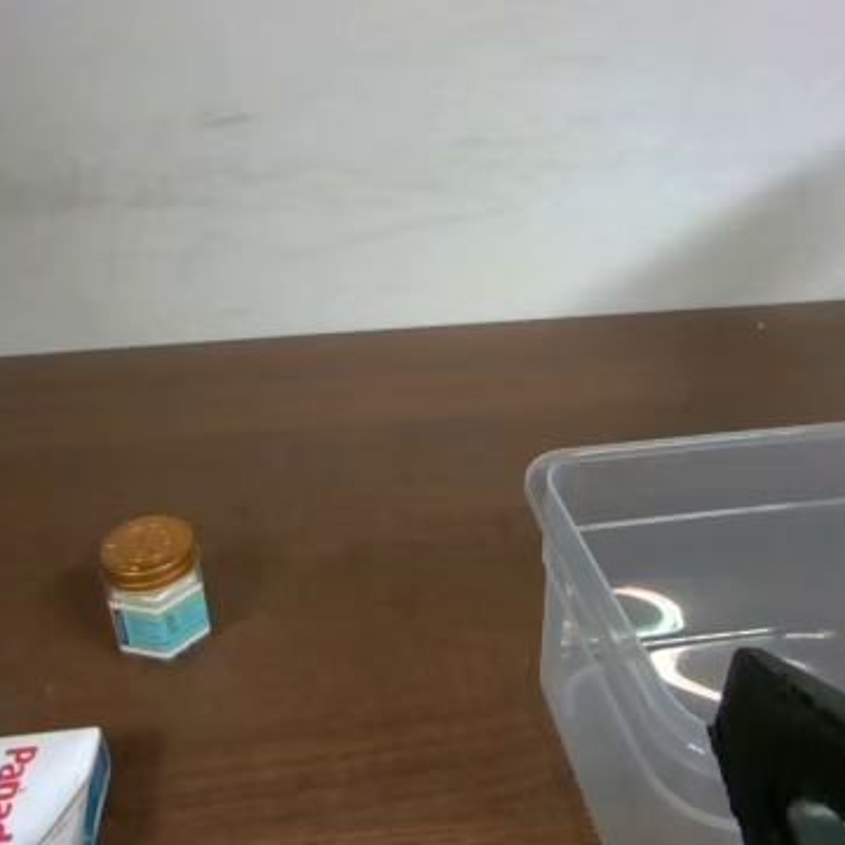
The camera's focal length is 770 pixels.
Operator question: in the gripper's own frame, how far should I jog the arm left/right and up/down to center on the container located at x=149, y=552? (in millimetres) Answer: Shift 83 mm left and 110 mm down.
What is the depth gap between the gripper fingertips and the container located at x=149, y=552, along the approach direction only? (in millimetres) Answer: About 183 mm, forward only.
